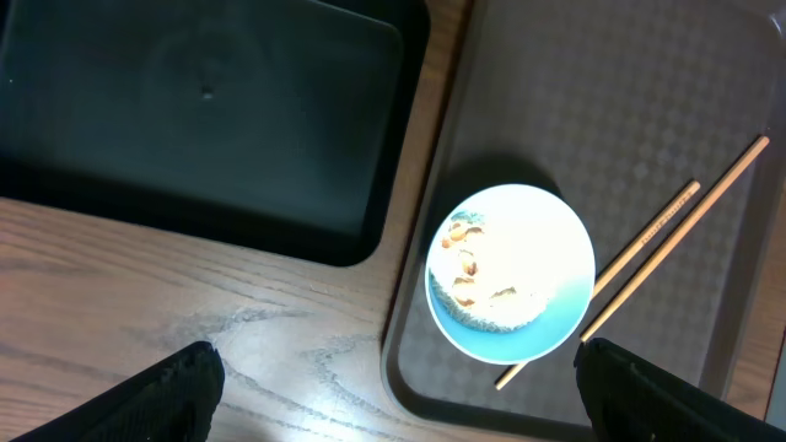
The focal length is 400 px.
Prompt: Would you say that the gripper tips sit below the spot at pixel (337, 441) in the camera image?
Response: no

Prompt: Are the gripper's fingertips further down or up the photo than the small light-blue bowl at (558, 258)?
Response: down

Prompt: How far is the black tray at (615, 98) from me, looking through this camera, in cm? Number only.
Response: 32.2

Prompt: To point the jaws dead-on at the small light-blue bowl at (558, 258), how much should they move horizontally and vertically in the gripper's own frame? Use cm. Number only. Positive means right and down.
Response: 11.9, 8.1

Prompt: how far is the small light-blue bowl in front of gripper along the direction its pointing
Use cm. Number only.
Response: 18.0

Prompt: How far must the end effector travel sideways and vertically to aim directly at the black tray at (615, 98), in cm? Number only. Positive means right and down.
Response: 17.9, -2.0

